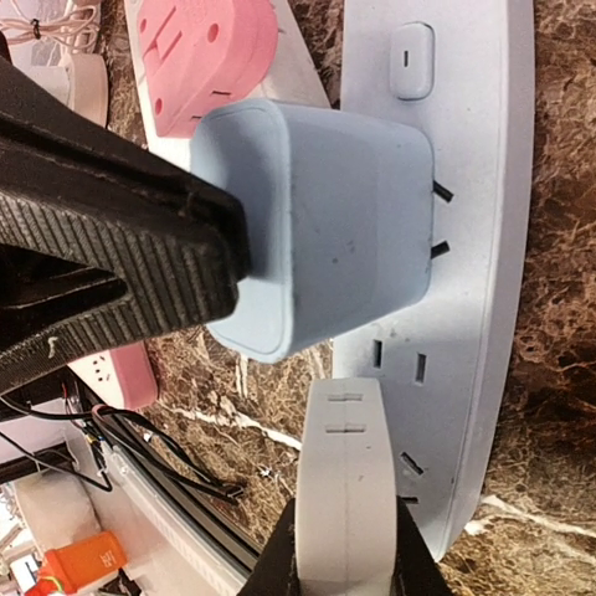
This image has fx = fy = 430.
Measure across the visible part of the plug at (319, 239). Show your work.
Actual size ≈ 3.8 cm
Opposite edges: (306, 107), (330, 338)
Size in pixels = sqrt((330 - 306)^2 + (338 - 107)^2) = 232 px
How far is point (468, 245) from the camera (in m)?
0.086
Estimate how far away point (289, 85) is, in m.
0.117
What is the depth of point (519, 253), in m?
0.096
